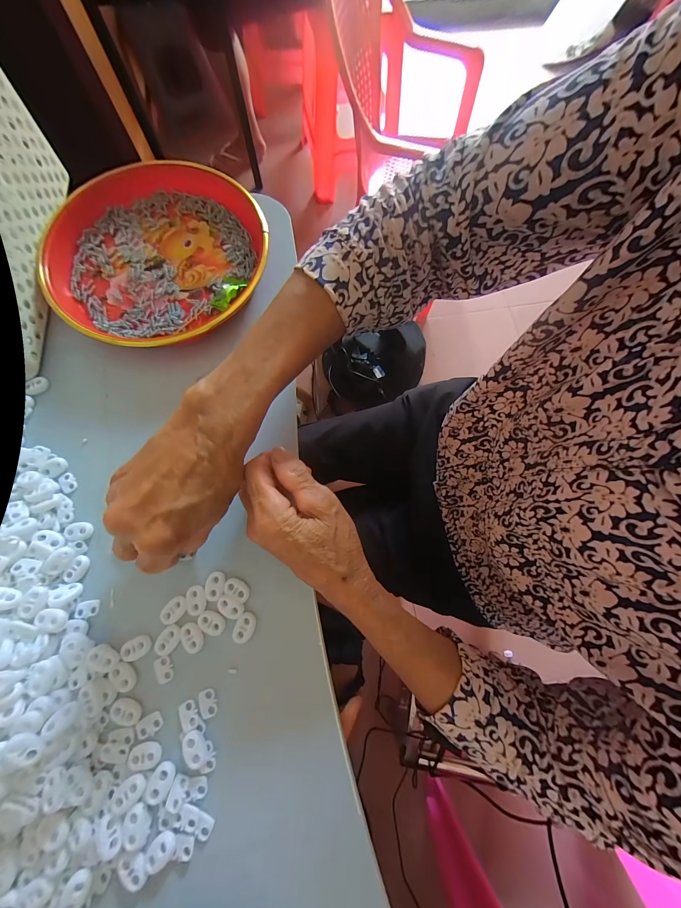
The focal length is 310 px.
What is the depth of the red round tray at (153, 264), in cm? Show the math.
Endpoints: (38, 252), (269, 250)
Physical span ≈ 24.0 cm
Span in the image = √((269 - 38)² + (252 - 250)²) = 231 px
Depth = focal length · physical span / span in the image = 310 · 24.0 / 231 = 32.2 cm
